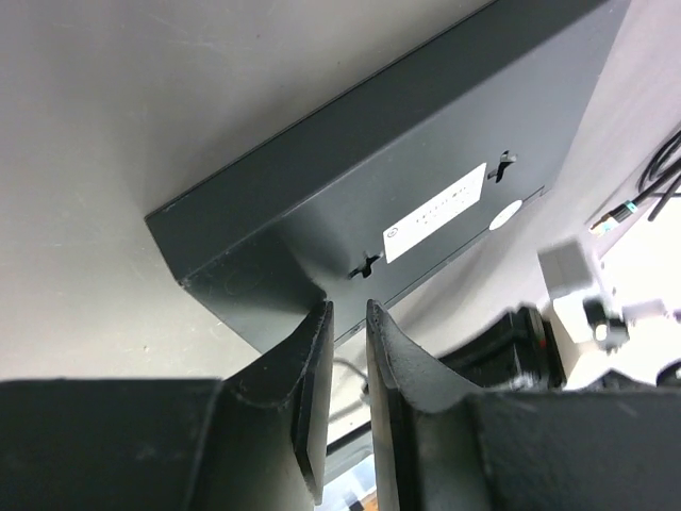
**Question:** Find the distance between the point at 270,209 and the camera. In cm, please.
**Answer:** approx. 10.1 cm

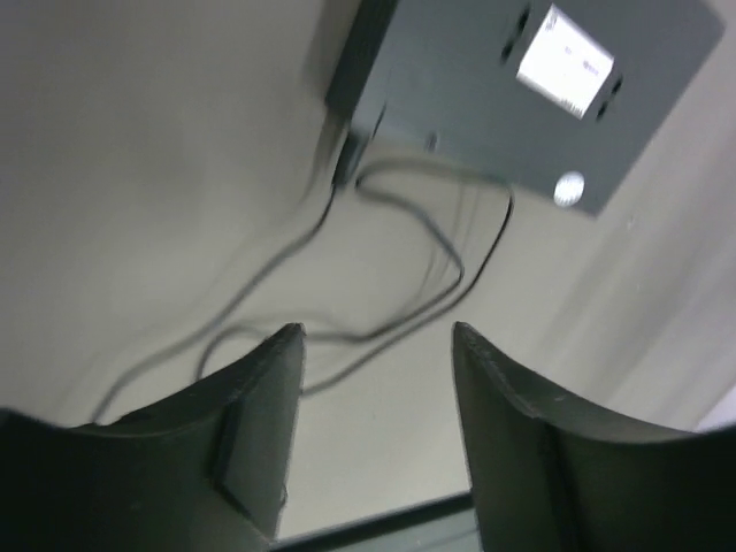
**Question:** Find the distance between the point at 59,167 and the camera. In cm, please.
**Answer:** approx. 14.3 cm

